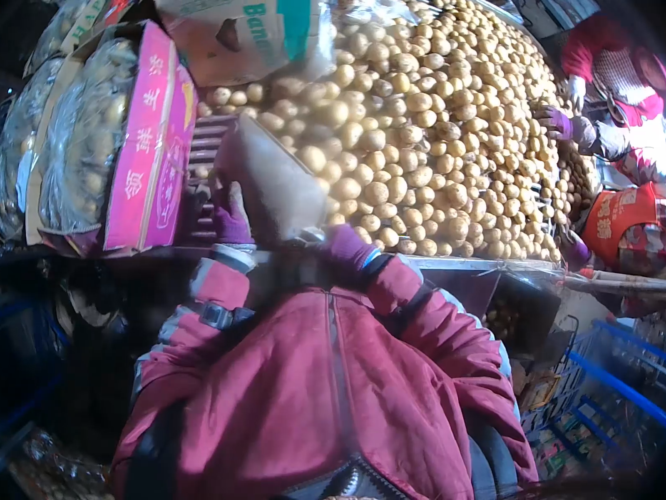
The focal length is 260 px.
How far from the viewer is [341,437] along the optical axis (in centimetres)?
14.0

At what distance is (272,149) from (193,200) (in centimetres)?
26.4

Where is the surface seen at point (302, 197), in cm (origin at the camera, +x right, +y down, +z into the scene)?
(-4.7, -8.4, 39.9)

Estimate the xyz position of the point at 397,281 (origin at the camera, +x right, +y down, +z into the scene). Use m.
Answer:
(0.095, 0.045, 0.367)

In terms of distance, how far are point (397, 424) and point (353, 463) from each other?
0.046 meters

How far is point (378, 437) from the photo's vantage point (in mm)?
139

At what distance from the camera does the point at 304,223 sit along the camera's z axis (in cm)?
41.9

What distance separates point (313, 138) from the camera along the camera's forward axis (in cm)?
49.1

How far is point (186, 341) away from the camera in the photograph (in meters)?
0.302

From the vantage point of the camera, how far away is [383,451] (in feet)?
0.421

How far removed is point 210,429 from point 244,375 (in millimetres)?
65

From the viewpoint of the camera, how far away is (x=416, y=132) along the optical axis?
48.6 cm

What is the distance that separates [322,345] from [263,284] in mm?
1014

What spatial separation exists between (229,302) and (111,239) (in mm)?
210

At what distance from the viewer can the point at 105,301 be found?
40.24 inches

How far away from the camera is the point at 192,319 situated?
330 millimetres

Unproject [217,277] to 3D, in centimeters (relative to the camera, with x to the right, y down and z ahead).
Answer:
(-17.3, 4.1, 35.7)
